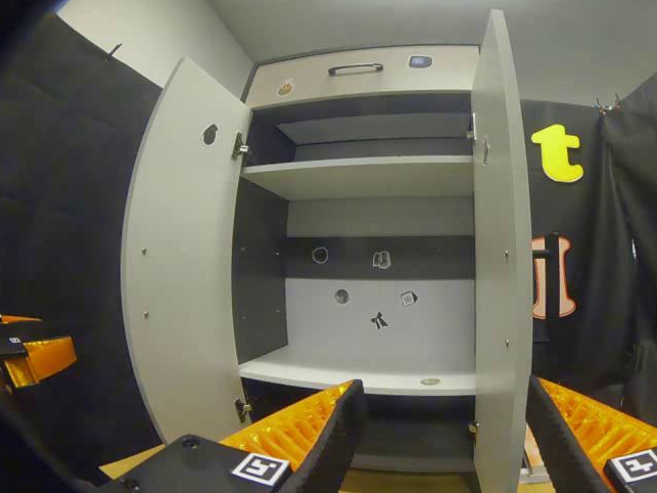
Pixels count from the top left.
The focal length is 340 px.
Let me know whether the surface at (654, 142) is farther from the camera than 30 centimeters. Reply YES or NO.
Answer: YES
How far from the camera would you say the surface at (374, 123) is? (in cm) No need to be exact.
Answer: 79 centimeters
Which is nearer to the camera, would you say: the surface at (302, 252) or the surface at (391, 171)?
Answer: The surface at (391, 171)
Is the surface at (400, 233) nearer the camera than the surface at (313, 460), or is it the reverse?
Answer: The surface at (313, 460)
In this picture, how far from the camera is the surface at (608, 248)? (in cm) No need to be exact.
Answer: 86 centimeters
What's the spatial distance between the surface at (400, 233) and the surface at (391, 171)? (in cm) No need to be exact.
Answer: 27 centimeters
